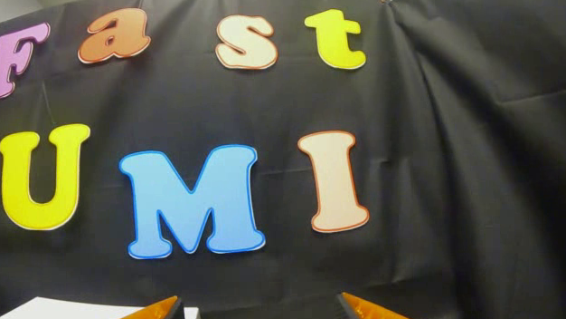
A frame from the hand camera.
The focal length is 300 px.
What's the z-distance of the point at [174, 96] from the camera? A rough figure will do. Looking through the camera, the point at [174, 96] is about 70 centimetres away.
Find the distance between the point at [454, 161] and the camera. A rough figure will do. Seen from the camera, the point at [454, 161] lies at a depth of 70 centimetres.
Along the viewing direction, how far away is the point at [411, 309]? A rough figure will do. In this image, the depth of the point at [411, 309] is roughly 66 centimetres.
Is the point at [138, 163] further away from the camera than the point at [304, 32]? no
Kindly provide the distance between the point at [436, 291] and the point at [411, 309]. A rough figure will do. The estimated distance from the point at [411, 309] to the point at [436, 291] is 9 centimetres.
